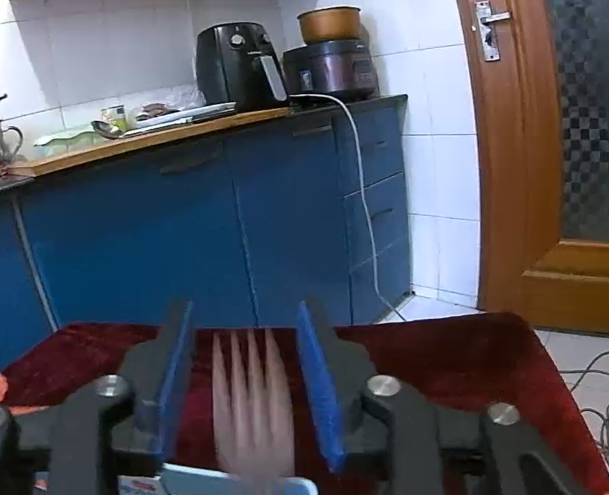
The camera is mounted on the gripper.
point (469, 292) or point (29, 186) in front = point (29, 186)
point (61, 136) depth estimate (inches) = 36
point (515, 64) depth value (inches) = 39
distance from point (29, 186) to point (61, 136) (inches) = 17
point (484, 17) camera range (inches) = 38
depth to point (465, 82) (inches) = 47
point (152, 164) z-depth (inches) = 29
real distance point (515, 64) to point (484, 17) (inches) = 6
